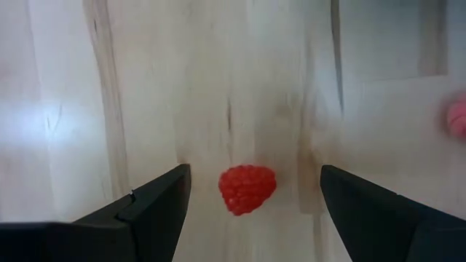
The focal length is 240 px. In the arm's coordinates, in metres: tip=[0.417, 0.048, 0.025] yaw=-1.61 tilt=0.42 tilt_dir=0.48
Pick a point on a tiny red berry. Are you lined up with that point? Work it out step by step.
Tiny red berry: at (247, 190)
Where the gripper would land: (260, 170)
Offset right in the image ≈ -0.007 m
Offset up in the image ≈ -0.009 m
Image right, in the arm's axes = (cos(yaw), sin(yaw)) = (cos(-1.61), sin(-1.61)) = (-0.039, -0.999)
Image up, in the arm's axes = (-sin(yaw), cos(yaw)) = (0.999, -0.039)
Move = offset right × image right + offset up × image up = -0.007 × (-0.039, -0.999) + (-0.009) × (0.999, -0.039) = (-0.009, 0.007) m
New position = tip + move = (0.417, 0.048) + (-0.009, 0.007) = (0.408, 0.055) m
Distance to move = √((-0.009)² + 0.007²) = 0.011 m
Lined up (within 0.02 m)? 0.011 < 0.02, so yes
